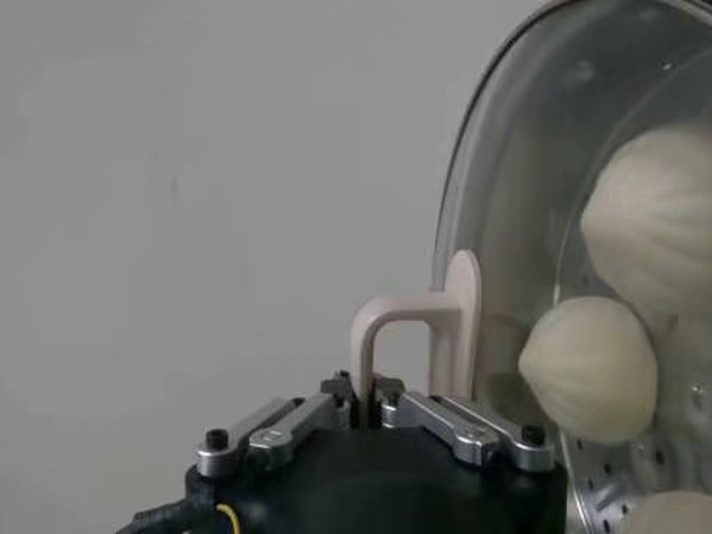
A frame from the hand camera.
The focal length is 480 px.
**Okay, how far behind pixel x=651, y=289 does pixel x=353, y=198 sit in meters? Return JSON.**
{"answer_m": 0.290}

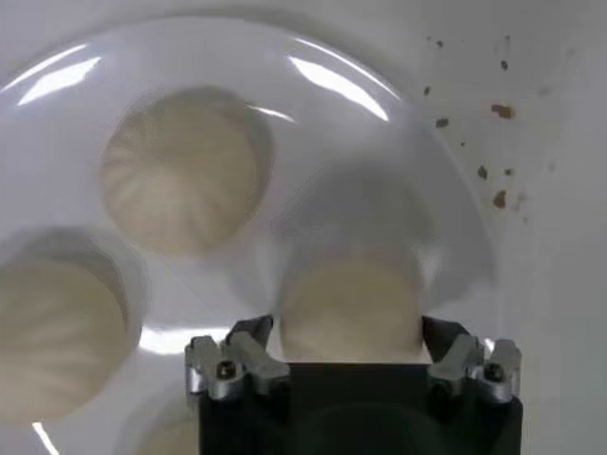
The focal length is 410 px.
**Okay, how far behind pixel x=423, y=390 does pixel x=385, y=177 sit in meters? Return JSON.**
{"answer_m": 0.092}

